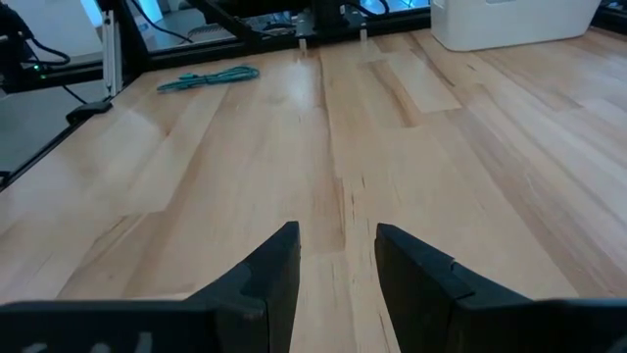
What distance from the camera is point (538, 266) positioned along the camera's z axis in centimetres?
17.2

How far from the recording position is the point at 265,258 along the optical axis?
0.249 ft

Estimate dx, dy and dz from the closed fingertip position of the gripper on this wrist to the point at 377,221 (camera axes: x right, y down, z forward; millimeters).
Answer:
(34, 10, 106)

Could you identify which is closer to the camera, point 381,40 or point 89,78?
point 381,40

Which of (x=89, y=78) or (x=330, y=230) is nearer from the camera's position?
(x=330, y=230)

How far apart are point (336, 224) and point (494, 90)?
9.77 inches

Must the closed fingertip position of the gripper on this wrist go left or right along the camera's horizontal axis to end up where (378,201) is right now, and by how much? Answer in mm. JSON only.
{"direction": "right", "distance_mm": 38}

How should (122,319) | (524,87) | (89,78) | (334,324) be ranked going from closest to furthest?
(122,319) < (334,324) < (524,87) < (89,78)

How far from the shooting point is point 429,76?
38.8cm

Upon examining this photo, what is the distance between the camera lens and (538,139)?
0.854 feet

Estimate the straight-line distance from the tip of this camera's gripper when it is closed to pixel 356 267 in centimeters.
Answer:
8.7

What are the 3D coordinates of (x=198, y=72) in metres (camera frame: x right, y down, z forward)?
(-0.193, -0.182, 0.542)

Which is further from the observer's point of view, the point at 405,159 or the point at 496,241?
the point at 405,159

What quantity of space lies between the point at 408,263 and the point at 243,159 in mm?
240

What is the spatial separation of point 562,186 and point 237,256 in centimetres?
22.5

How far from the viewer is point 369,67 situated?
443mm

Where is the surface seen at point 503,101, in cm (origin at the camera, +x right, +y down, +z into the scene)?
(19.3, -7.7, 31.8)

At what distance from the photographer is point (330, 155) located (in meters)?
0.285

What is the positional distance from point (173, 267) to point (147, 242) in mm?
38

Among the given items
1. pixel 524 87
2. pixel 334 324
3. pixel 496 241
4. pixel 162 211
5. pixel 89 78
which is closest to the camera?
pixel 334 324

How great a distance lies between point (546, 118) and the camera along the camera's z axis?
28.3cm

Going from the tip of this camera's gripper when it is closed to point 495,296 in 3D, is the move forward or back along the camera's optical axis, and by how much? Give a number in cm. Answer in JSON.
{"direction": "back", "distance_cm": 4.9}

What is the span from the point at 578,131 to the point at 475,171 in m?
0.104

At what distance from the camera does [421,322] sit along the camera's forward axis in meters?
0.072

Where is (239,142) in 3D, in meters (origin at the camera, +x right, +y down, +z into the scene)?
(-0.074, -0.037, 0.326)

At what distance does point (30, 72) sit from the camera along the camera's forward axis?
59.8 centimetres

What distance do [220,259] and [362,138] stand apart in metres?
0.167
